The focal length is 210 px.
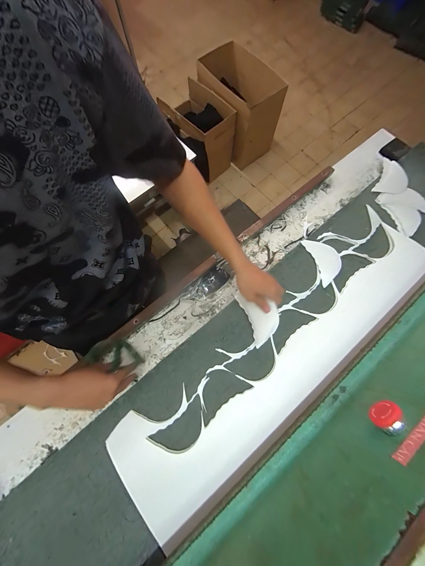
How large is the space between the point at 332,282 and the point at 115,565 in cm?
77.0

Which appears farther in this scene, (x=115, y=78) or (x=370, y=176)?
(x=370, y=176)

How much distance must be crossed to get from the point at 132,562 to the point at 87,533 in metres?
0.106

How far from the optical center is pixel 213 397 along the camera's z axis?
488 millimetres

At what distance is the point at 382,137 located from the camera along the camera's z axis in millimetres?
699

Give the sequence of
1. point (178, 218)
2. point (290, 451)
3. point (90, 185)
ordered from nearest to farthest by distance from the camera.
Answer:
point (90, 185), point (290, 451), point (178, 218)

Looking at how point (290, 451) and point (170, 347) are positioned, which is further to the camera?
point (170, 347)

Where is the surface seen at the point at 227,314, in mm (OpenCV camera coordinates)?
(40, 81, 544)

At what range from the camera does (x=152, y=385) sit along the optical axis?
1.628ft

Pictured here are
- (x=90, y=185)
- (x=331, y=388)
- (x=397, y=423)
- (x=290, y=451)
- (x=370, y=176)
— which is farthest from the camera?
(x=370, y=176)

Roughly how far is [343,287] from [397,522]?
1.452 ft

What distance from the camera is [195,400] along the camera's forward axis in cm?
49.7

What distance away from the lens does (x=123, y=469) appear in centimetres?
44.9

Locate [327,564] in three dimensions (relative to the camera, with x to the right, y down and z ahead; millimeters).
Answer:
(119, 293, 218)

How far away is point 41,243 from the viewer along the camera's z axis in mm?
223

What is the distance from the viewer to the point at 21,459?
0.478m

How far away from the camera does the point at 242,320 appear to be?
53.5 centimetres

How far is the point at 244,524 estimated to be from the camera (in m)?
0.327

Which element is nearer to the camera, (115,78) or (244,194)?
(115,78)

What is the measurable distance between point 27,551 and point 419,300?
0.957 m

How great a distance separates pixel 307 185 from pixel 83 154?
622 mm

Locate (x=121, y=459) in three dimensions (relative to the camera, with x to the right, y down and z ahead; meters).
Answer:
(-0.198, 0.384, 0.456)

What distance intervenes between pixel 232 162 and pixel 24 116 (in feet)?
6.882
